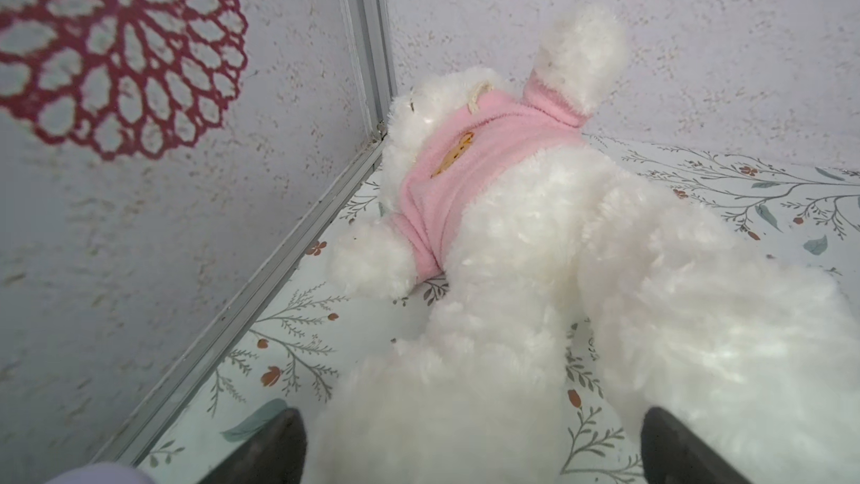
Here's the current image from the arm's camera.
To center the plush toy @ x=730, y=337 on the tool axis, the gripper moves seven centimetres to the right and two centimetres up.
